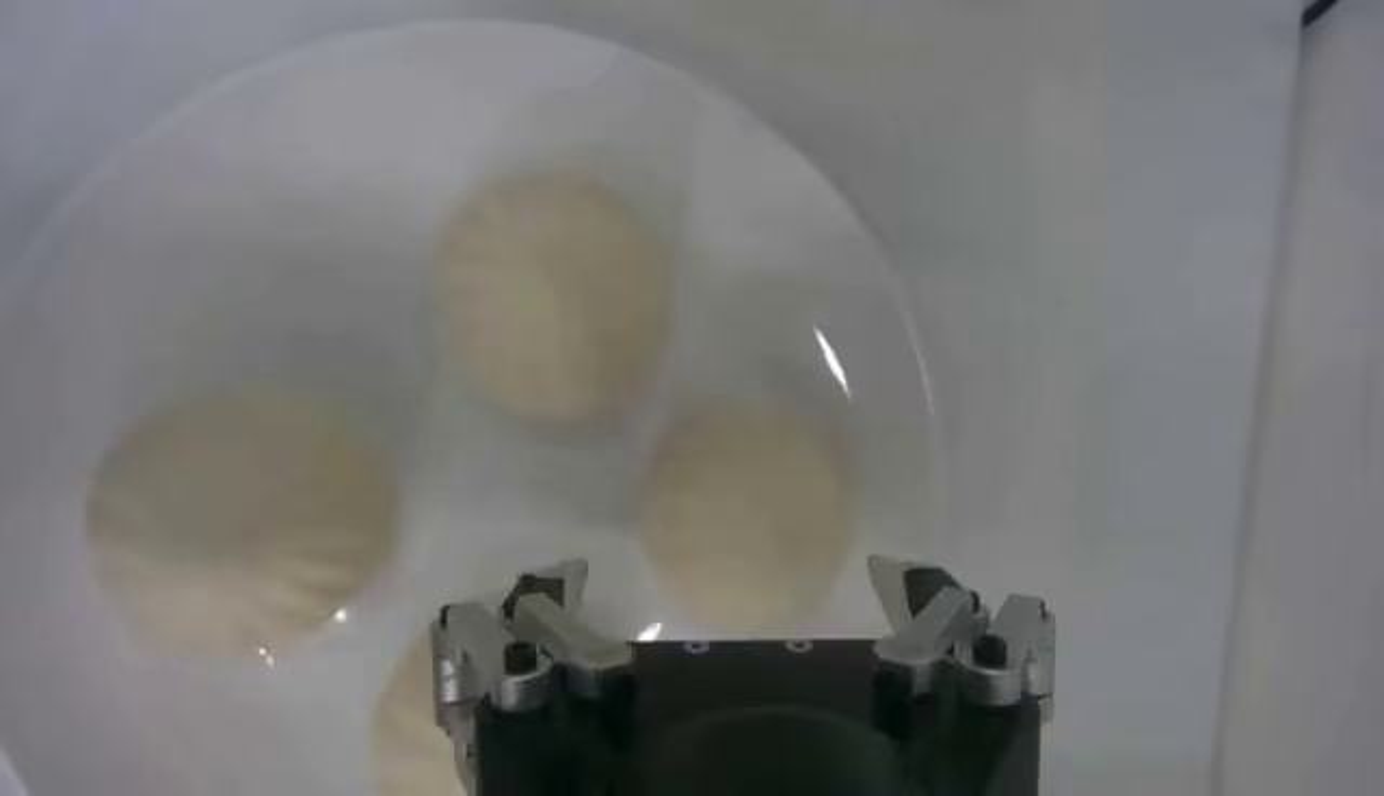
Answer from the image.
Input: Width of the baozi greater than 4 cm?
Options: No | Yes
Output: Yes
Input: How far back from the lens is the baozi?
Options: 7.4 cm | 13.6 cm | 46.5 cm | 25.2 cm
Output: 25.2 cm
